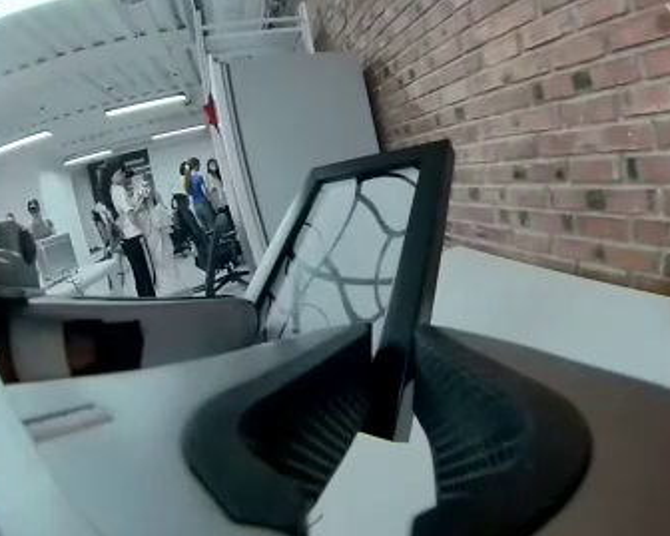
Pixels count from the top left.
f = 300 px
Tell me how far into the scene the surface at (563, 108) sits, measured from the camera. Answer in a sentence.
The depth of the surface at (563, 108) is 40.5 centimeters.

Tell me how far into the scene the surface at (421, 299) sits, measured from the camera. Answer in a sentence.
The depth of the surface at (421, 299) is 12.6 centimeters.

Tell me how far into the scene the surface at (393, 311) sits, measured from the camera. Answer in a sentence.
The depth of the surface at (393, 311) is 13.0 centimeters.

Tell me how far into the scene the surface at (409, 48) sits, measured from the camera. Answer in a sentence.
The depth of the surface at (409, 48) is 73.6 centimeters.

